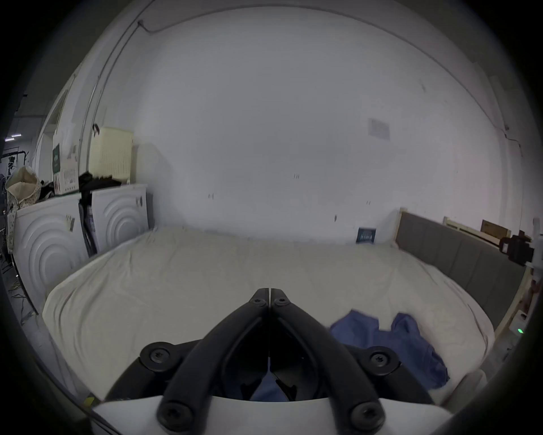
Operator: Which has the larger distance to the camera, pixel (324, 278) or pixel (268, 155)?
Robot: pixel (268, 155)
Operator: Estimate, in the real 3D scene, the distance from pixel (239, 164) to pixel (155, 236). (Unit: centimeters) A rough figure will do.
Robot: roughly 79 cm
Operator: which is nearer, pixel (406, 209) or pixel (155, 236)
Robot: pixel (155, 236)
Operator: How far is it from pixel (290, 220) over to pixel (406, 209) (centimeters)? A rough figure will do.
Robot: roughly 104 cm
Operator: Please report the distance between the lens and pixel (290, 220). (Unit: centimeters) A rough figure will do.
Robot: roughly 122 cm
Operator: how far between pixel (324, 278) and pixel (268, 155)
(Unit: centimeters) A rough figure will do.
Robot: roughly 90 cm
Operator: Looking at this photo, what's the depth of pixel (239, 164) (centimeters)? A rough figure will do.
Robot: roughly 115 cm
